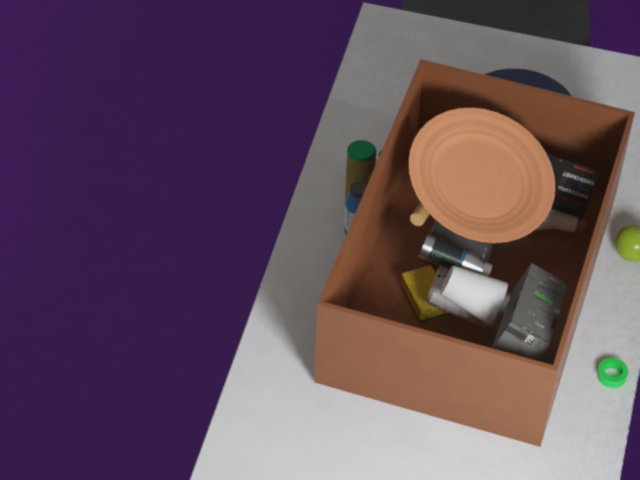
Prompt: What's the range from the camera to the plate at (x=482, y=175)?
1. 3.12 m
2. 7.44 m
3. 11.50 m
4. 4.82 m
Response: 1.

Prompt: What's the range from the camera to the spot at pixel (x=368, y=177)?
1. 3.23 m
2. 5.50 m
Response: 1.

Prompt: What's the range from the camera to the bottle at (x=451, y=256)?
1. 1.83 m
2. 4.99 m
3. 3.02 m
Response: 3.

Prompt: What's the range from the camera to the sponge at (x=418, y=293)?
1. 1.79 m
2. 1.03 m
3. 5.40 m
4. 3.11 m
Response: 4.

